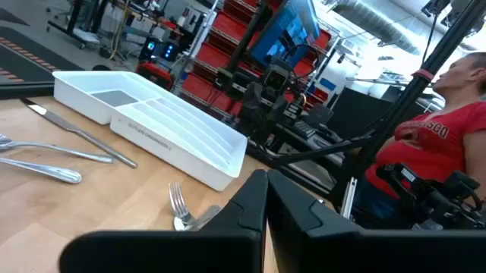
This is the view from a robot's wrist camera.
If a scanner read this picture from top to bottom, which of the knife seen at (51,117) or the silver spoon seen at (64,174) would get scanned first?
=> The knife.
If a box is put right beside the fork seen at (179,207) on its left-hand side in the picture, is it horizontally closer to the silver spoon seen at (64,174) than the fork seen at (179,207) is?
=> Yes.
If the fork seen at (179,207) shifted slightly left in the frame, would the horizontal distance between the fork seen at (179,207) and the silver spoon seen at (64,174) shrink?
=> Yes.
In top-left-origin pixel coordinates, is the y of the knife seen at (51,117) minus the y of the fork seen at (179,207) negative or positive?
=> Negative.
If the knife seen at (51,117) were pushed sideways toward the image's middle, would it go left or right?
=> Right.
